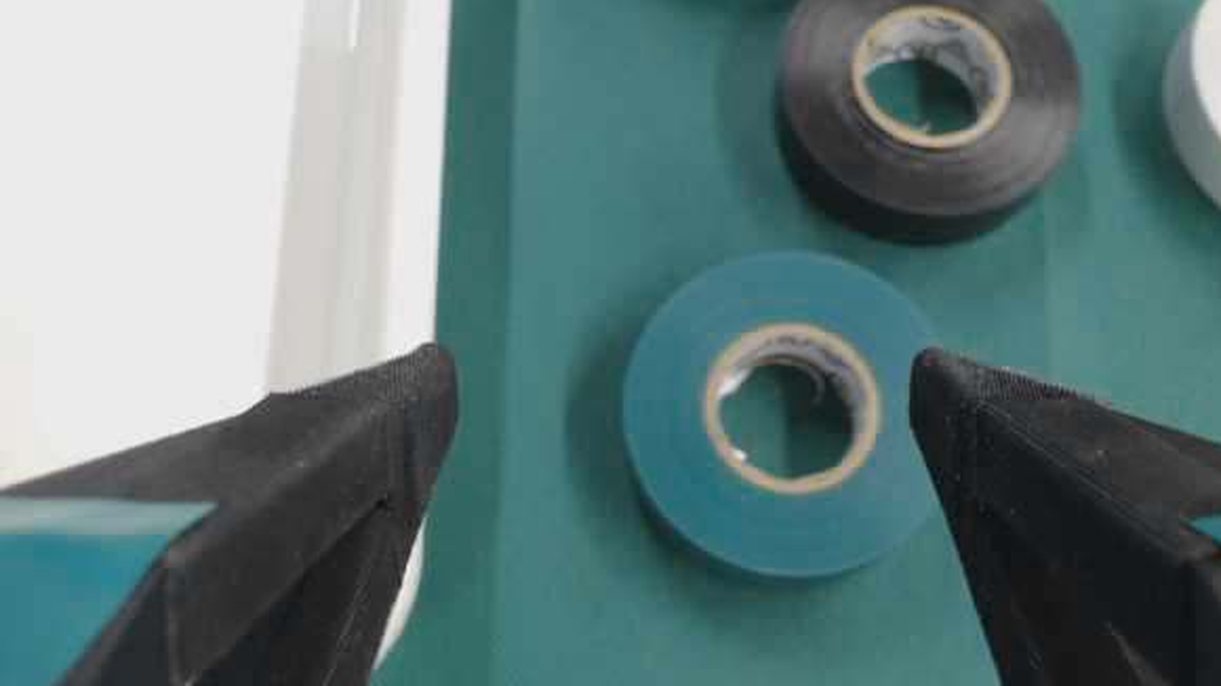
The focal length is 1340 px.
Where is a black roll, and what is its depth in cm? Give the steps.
Position in the image: (899, 184)
Opposite edges: (779, 95), (1078, 95)
Size in pixels = 1078 - 779 = 299 px
Physical size ~ 7.0 cm
Distance from the camera = focal length * physical size / size in pixels = 1340 * 7.0 / 299 = 31.4 cm
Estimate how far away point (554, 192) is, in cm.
31.6
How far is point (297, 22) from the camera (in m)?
0.327
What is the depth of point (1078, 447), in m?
0.117
